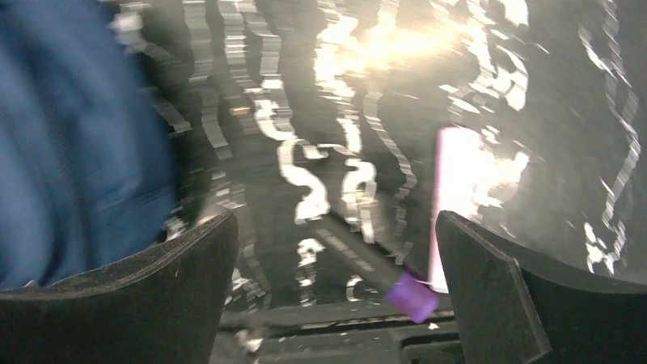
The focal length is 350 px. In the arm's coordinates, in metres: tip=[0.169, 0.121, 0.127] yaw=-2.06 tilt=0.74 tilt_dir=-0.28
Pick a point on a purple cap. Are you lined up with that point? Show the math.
Purple cap: pixel (409, 293)
Where the gripper would land if lowered straight down: (358, 174)
Offset right in the picture ≈ 0.039 m
Offset up in the picture ≈ -0.084 m
Picture right, in the arm's axes = (cos(yaw), sin(yaw)) = (cos(-2.06), sin(-2.06)) = (-0.470, -0.883)
Picture up, in the arm's axes = (-sin(yaw), cos(yaw)) = (0.883, -0.470)
Move = offset right × picture right + offset up × picture up = 0.039 × (-0.470, -0.883) + (-0.084) × (0.883, -0.470) = (-0.093, 0.005) m
Goal = tip + move = (0.169, 0.121) + (-0.093, 0.005) = (0.076, 0.126) m
Distance to move = √((-0.093)² + 0.005²) = 0.093 m
Lined up (within 0.02 m)? 0.093 ≥ 0.02, so no
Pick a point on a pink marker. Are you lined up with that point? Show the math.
Pink marker: pixel (454, 185)
Where the gripper would land if lowered straight down: (358, 174)
Offset right in the picture ≈ 0.068 m
Offset up in the picture ≈ -0.007 m
Picture right, in the arm's axes = (cos(yaw), sin(yaw)) = (cos(-2.06), sin(-2.06)) = (-0.470, -0.883)
Picture up, in the arm's axes = (-sin(yaw), cos(yaw)) = (0.883, -0.470)
Move = offset right × picture right + offset up × picture up = 0.068 × (-0.470, -0.883) + (-0.007) × (0.883, -0.470) = (-0.038, -0.057) m
Goal = tip + move = (0.169, 0.121) + (-0.038, -0.057) = (0.131, 0.064) m
Distance to move = √((-0.038)² + (-0.057)²) = 0.069 m
Lined up (within 0.02 m)? 0.069 ≥ 0.02, so no
